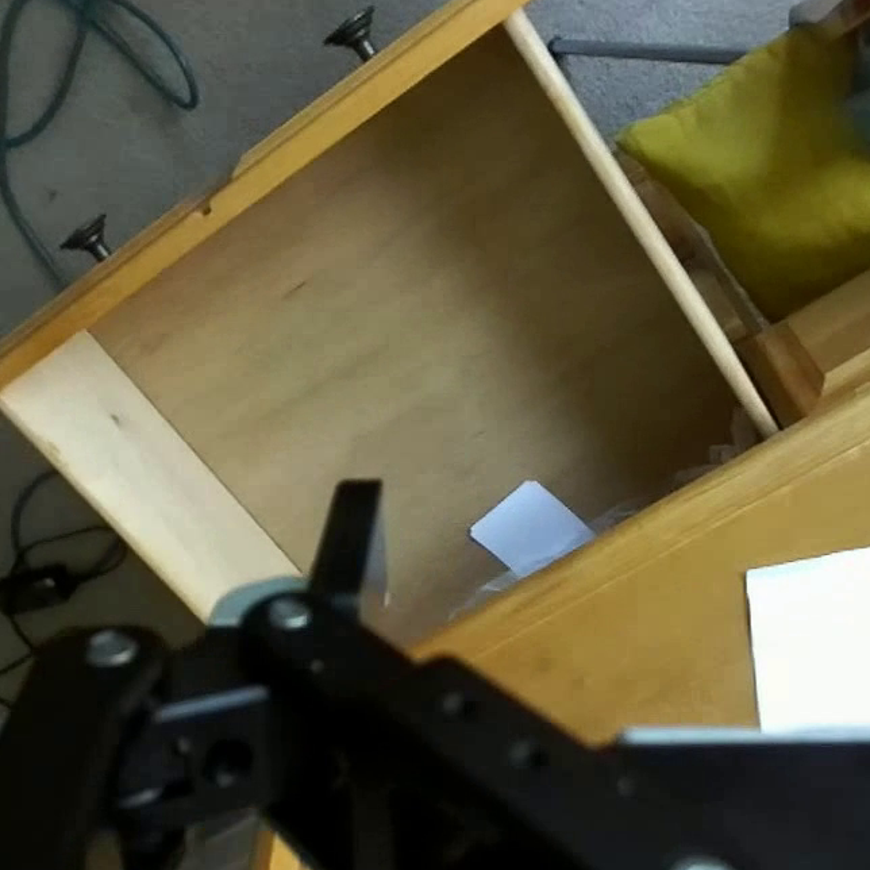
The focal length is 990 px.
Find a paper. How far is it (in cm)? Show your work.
Pixel: (527, 531)
Edge pixels: (500, 559), (564, 504)
Apparent span = sqrt((564 - 500)**2 + (559 - 504)**2) = 84 px
Physical span ~ 5.9 cm
Depth = focal length * physical span / apparent span = 990 * 5.9 / 84 = 69.5 cm
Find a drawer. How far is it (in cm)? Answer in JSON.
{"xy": [414, 315], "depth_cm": 61.0}
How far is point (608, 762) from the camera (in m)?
0.083
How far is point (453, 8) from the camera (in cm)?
43.5
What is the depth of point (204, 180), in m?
1.154
